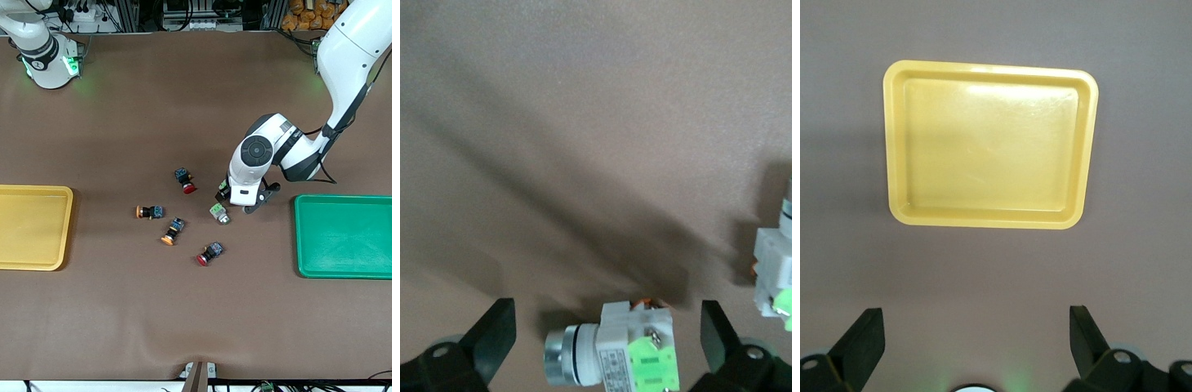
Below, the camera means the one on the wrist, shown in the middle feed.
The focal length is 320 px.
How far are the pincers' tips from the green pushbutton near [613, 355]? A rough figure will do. 1 in
